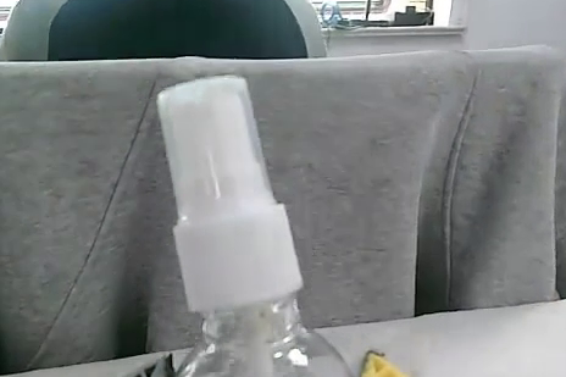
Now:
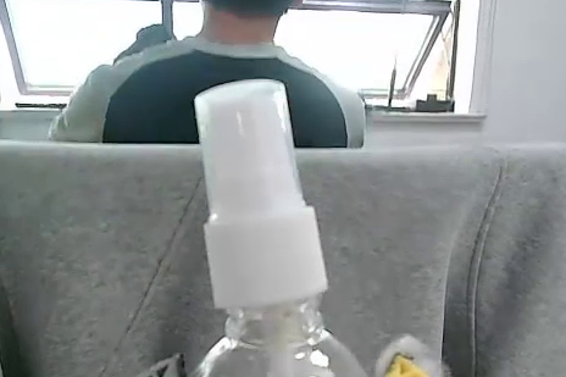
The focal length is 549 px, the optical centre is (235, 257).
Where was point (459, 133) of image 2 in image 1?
[438, 46]
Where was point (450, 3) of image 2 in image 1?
out of view
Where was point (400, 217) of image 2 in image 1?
[370, 128]
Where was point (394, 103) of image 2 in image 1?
[371, 16]
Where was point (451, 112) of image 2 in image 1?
[431, 25]
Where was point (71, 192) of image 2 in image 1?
[10, 112]
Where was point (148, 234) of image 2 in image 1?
[99, 157]
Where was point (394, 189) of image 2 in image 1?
[363, 97]
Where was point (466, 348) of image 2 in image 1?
[439, 263]
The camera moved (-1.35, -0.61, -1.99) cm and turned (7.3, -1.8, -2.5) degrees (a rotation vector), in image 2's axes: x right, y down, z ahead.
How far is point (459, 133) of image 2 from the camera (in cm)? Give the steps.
Match in image 1: (438, 46)
Lens distortion: small
Corrected for the turn = (438, 46) rotated by (-7.3, 1.8, 2.5) degrees = (457, 130)
Parallax in y = 130 - 133 = -3 px, too small to triangulate
Depth by eye: about 259.5 cm
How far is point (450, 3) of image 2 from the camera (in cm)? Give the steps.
Match in image 1: out of view, so can't triangulate
Depth by eye: about 256.5 cm
